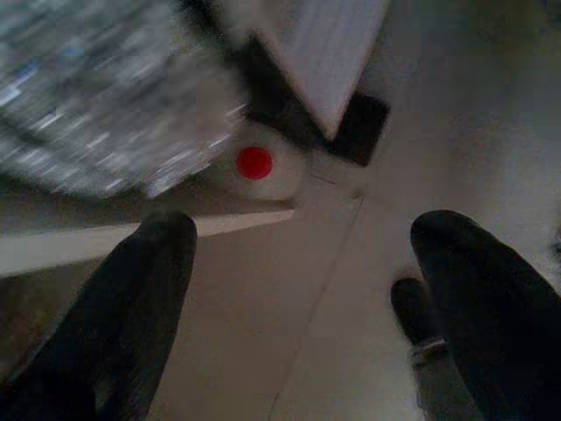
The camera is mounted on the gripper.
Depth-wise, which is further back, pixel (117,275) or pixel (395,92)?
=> pixel (395,92)
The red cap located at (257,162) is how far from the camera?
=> 504 mm
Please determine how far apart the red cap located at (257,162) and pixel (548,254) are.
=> 491 mm
